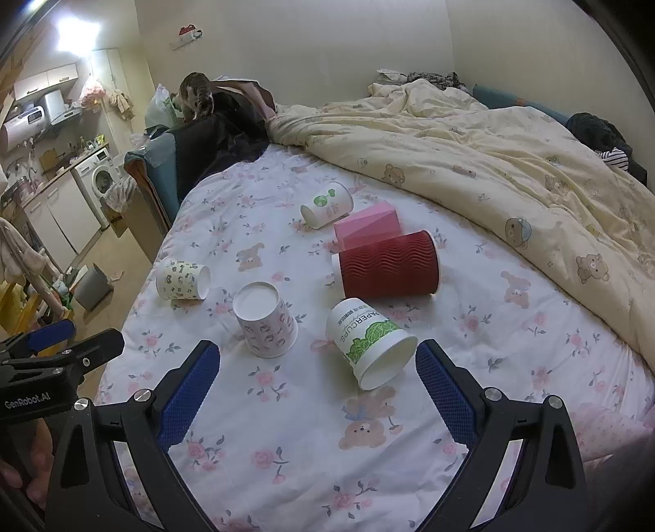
Input: Which is farther from the spot the photo was taken from, the point at (271, 384) or the green logo seen at (327, 204)?
[1] the point at (271, 384)
[2] the green logo seen at (327, 204)
Output: [2] the green logo seen at (327, 204)
Input: Estimate the camera's range to the red ribbed cup seen at (389, 264).
[1] 285 mm
[2] 174 mm
[3] 106 mm
Output: [1] 285 mm
Input: I need the actual distance from the pink cup seen at (366, 225) to the red ribbed cup seen at (389, 264), not the on-screen one.
[1] 12 mm
[2] 110 mm
[3] 26 mm
[4] 53 mm
Output: [2] 110 mm
Input: Tell me the distance from the viewpoint to the pink cup seen at (366, 225).
[1] 176 mm
[2] 376 mm
Output: [2] 376 mm
Input: How far from the camera would you say the white patterned cup seen at (266, 321) is?
[1] 248 mm
[2] 147 mm
Output: [1] 248 mm
